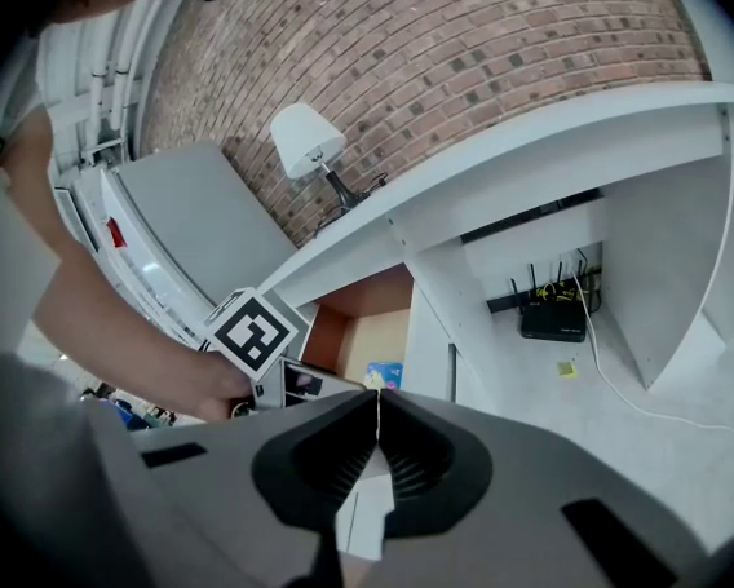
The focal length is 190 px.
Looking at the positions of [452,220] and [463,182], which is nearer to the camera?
[463,182]

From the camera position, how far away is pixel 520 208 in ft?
0.551

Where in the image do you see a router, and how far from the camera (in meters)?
(552, 317), 0.577 meters

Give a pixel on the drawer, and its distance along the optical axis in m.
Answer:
(358, 339), 0.480 m

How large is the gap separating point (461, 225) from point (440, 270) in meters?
0.138

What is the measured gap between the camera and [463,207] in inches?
7.63

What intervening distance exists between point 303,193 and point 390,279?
29.56 inches

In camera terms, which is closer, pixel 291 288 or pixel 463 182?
pixel 463 182

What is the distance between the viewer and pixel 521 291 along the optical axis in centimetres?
69.9

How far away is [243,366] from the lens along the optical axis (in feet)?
0.473

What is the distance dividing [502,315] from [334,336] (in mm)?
765

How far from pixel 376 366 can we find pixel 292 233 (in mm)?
918

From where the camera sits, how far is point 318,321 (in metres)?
0.481

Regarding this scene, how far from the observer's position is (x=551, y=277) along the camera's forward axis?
1.975ft

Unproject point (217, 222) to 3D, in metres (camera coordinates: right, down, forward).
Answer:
(-0.632, -0.297, 0.695)

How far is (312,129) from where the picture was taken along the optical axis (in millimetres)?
446

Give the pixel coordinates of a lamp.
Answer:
(300, 138)

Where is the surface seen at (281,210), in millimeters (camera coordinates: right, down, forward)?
(-457, -441, 949)

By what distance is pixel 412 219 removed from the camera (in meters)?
0.226

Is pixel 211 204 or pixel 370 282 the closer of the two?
pixel 370 282
